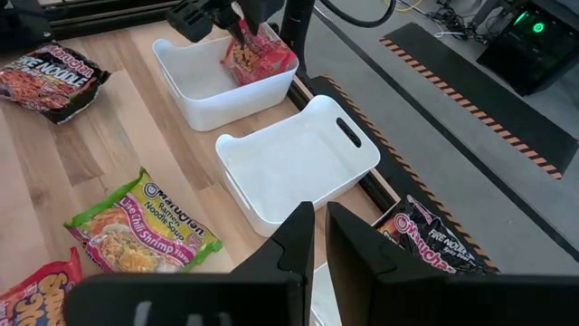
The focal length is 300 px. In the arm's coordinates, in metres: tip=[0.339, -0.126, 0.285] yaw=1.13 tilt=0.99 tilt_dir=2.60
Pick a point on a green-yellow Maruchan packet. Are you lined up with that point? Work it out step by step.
Green-yellow Maruchan packet: pixel (139, 235)
Spot straight below the gripper: (264, 322)
Error right in the image ~ -0.150 m
Error up in the image ~ 0.077 m
Image right, in the arm's axes = (cos(yaw), sin(yaw)) = (cos(1.13), sin(1.13)) = (0.427, 0.904)
Image up, in the arm's axes = (-sin(yaw), cos(yaw)) = (-0.904, 0.427)
Move = error right * image right + error up * image up = -0.150 * (0.427, 0.904) + 0.077 * (-0.904, 0.427) = (-0.134, -0.103) m
Target = tip + move = (0.339, -0.126) + (-0.134, -0.103) = (0.205, -0.229) m
Length of the move = sqrt((-0.134)**2 + (-0.103)**2) = 0.169 m
Lined up (within 0.02 m)? 0.169 >= 0.02, so no
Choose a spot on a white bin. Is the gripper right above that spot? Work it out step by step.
White bin: pixel (294, 163)
Spot straight below the gripper: (264, 322)
Error right in the image ~ 0.031 m
Error up in the image ~ 0.222 m
Image right, in the arm's axes = (cos(yaw), sin(yaw)) = (cos(1.13), sin(1.13)) = (0.427, 0.904)
Image up, in the arm's axes = (-sin(yaw), cos(yaw)) = (-0.904, 0.427)
Move = error right * image right + error up * image up = 0.031 * (0.427, 0.904) + 0.222 * (-0.904, 0.427) = (-0.187, 0.123) m
Target = tip + move = (0.339, -0.126) + (-0.187, 0.123) = (0.152, -0.003) m
Length of the move = sqrt((-0.187)**2 + 0.123**2) = 0.224 m
Lined up (within 0.02 m)? 0.224 >= 0.02, so no
